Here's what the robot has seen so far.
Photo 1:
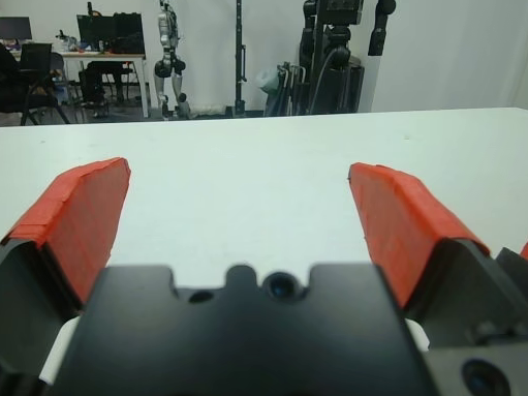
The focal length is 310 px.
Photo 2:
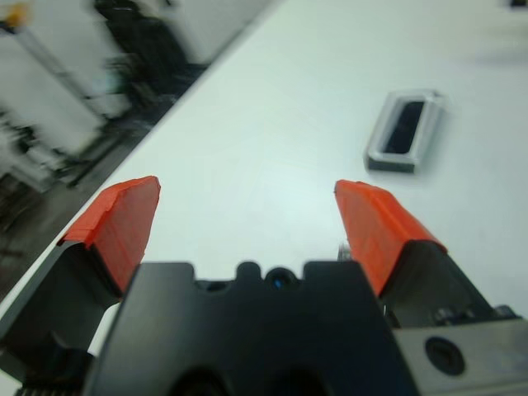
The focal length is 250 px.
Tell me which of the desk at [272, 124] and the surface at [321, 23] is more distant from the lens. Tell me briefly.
the surface at [321, 23]

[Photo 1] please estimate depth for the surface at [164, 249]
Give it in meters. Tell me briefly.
Estimated at 0.24 m.

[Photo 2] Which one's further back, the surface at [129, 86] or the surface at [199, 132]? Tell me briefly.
I think the surface at [129, 86].

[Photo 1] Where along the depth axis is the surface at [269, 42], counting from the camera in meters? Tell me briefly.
2.28 m.

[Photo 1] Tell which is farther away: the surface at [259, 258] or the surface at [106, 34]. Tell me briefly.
The surface at [106, 34].

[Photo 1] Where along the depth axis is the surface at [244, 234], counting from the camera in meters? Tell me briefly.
I'd say 0.27 m.

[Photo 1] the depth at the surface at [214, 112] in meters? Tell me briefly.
About 2.44 m from the camera.

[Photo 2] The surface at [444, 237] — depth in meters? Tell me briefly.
Roughly 0.20 m.

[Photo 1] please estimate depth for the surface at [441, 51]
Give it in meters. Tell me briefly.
I'd estimate 2.50 m.

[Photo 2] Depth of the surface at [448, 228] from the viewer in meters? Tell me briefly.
0.20 m from the camera.

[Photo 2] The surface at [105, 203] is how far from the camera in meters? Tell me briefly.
Around 0.09 m.

